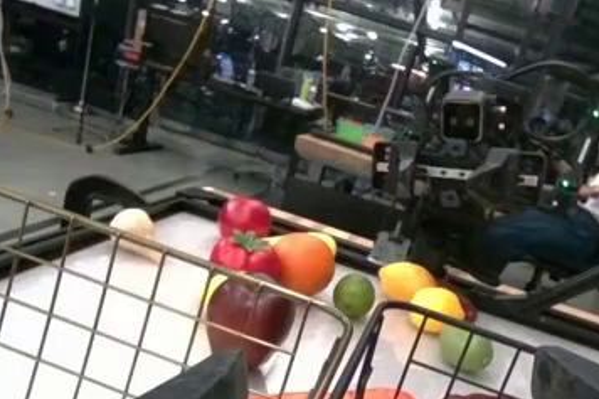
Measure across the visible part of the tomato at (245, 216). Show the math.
Actual size ~ 6.4 cm
Edges: (219, 218), (269, 216)
Size in the image = sqrt((269 - 219)**2 + (218 - 216)**2) = 50 px
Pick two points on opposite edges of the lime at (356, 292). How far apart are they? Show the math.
Actual size ~ 4.5 cm
Edges: (340, 310), (368, 281)
Size in the image = sqrt((368 - 340)**2 + (310 - 281)**2) = 40 px
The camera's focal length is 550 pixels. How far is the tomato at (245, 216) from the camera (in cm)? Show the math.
Depth = focal length * actual size / size in the image = 550 * 6.4 / 50 = 70.4 cm
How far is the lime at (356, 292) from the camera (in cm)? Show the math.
Depth = focal length * actual size / size in the image = 550 * 4.5 / 40 = 61.9 cm
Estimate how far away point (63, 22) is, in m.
4.40
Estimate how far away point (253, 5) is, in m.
4.01
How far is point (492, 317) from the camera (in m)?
0.74
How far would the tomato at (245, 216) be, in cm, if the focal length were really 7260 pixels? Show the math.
Depth = focal length * actual size / size in the image = 7260 * 6.4 / 50 = 929.3 cm
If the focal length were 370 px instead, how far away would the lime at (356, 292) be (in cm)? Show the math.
Depth = focal length * actual size / size in the image = 370 * 4.5 / 40 = 41.6 cm
